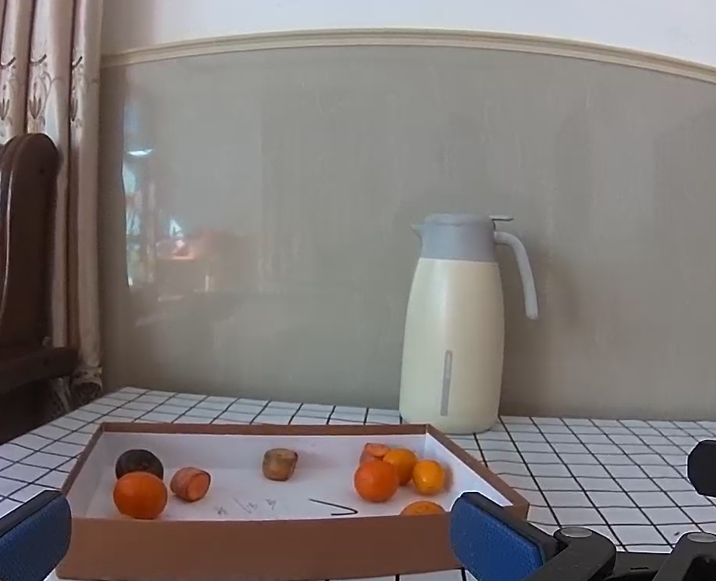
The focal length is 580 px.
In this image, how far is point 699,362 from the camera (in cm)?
81.2

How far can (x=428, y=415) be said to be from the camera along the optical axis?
71.0 centimetres

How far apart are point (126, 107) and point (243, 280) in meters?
0.35

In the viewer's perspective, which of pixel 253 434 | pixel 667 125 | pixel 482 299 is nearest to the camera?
pixel 253 434

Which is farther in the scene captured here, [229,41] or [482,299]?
[229,41]

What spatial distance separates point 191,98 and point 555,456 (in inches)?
29.04

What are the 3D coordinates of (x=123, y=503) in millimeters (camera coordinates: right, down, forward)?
(-175, 161, 393)

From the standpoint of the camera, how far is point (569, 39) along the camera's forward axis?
0.82 m

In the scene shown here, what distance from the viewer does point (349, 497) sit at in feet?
1.61

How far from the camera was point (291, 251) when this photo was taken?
33.99 inches

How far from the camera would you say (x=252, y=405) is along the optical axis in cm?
79.6

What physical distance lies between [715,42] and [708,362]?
0.54 metres

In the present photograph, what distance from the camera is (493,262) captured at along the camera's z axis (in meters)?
0.73

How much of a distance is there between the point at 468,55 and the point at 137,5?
1.863 feet

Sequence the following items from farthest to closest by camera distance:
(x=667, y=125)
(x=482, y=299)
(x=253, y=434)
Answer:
(x=667, y=125) > (x=482, y=299) > (x=253, y=434)

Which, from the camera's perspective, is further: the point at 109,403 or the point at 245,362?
the point at 245,362

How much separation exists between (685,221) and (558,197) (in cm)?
22.1

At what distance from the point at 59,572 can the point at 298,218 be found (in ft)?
2.08

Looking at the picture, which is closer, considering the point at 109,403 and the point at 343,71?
the point at 109,403

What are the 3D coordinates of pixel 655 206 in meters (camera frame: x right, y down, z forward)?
(0.466, -0.139, 0.813)

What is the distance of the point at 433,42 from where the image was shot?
2.730ft

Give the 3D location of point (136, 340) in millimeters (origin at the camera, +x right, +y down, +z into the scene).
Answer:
(-355, 78, 886)

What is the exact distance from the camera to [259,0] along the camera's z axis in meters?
0.87
